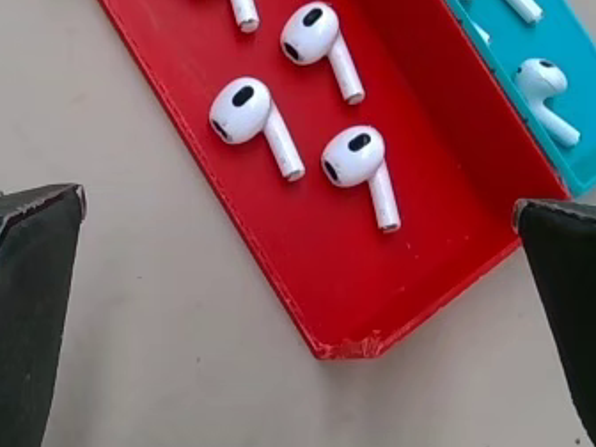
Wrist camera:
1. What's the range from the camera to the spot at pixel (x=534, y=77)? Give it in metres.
0.216 meters
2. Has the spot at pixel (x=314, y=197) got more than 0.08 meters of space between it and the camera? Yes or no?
Yes
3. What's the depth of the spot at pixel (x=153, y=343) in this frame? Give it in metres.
0.174 meters
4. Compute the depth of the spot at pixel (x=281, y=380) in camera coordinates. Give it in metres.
0.183 meters
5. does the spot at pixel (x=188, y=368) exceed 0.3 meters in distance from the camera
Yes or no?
No
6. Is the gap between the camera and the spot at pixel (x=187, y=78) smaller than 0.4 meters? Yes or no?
Yes
